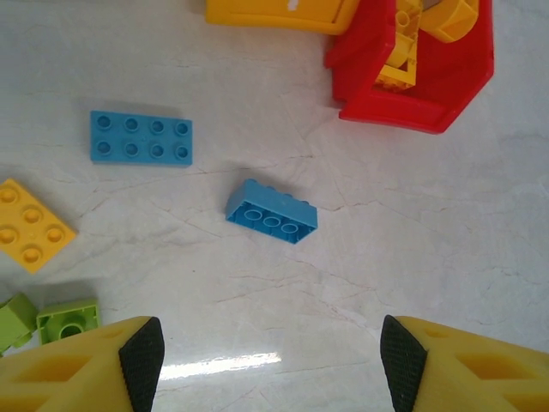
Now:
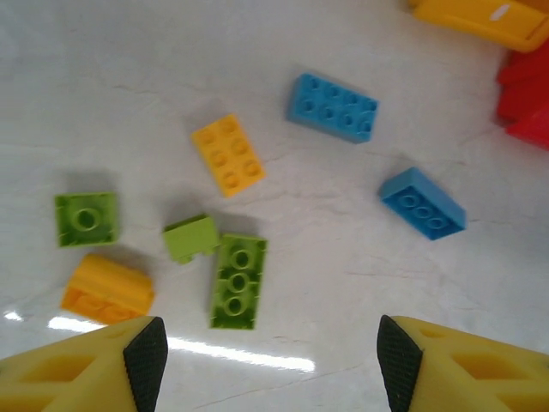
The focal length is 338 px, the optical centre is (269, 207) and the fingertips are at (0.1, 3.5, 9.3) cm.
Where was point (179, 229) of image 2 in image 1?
out of view
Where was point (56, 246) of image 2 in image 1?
out of view
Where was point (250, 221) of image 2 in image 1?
[82, 285]
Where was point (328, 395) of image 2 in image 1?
out of view
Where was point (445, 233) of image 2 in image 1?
[303, 234]
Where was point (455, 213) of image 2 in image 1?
[305, 214]
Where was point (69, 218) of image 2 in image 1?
out of view
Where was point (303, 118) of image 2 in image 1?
[106, 159]
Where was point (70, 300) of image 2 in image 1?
out of view
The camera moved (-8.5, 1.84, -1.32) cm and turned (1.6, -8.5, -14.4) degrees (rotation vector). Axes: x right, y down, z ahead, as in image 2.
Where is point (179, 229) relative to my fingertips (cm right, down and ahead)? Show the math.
Same point in image 1: out of view, so can't triangulate
Depth by eye ≈ 20.4 cm
Right of the camera = (x - centre x) * depth / focal length = (179 - 269) * 20.4 / 338 = -5.4 cm
Down from the camera = (y - centre y) * depth / focal length = (229 - 207) * 20.4 / 338 = 1.3 cm
Offset = (right, down, depth) - fingertips = (-5.4, 1.3, 20.4) - (0.1, 3.5, 9.3) = (-5.5, -2.2, 11.1) cm
Would closing now pinch that exact spot? no
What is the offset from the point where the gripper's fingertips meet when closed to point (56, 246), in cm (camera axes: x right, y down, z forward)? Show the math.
Same point in image 1: out of view, so can't triangulate
Depth by eye ≈ 21.4 cm
Right of the camera ≈ -13.7 cm
Down from the camera ≈ 2.5 cm
Offset = (right, down, depth) - fingertips = (-13.7, 2.5, 21.4) - (0.1, 3.5, 9.3) = (-13.8, -1.0, 12.1) cm
Would closing now pinch that exact spot? no
